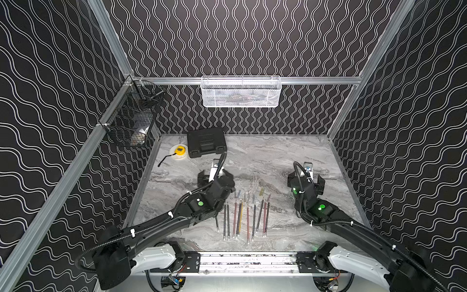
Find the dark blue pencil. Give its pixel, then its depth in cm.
(238, 217), 87.9 cm
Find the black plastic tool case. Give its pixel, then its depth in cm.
(200, 141), 111.8 cm
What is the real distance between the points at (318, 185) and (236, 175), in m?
0.464
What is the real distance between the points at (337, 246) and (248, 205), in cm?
40.9
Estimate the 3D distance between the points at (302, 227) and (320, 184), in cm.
26.7
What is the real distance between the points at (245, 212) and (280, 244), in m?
0.207
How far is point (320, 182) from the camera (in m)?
0.710
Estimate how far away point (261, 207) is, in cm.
91.3
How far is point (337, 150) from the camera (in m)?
1.204
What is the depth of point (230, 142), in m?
1.189
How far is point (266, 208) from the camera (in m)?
0.910
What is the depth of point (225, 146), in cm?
110.4
